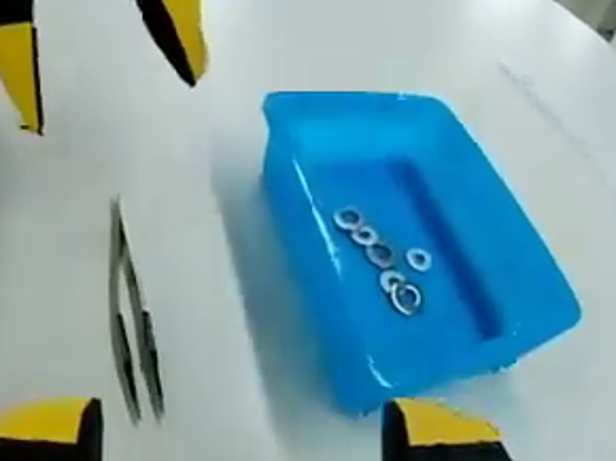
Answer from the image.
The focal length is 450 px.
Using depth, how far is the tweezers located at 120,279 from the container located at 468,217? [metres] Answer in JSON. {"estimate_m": 0.20}
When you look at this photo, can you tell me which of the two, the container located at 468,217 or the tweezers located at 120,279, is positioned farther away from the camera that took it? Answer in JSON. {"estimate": "container"}
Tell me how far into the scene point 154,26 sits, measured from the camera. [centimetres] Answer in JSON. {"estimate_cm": 19}
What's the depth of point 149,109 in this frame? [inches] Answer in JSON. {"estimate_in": 11}
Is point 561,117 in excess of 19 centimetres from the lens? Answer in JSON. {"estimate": true}
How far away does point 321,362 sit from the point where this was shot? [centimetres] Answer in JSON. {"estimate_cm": 20}
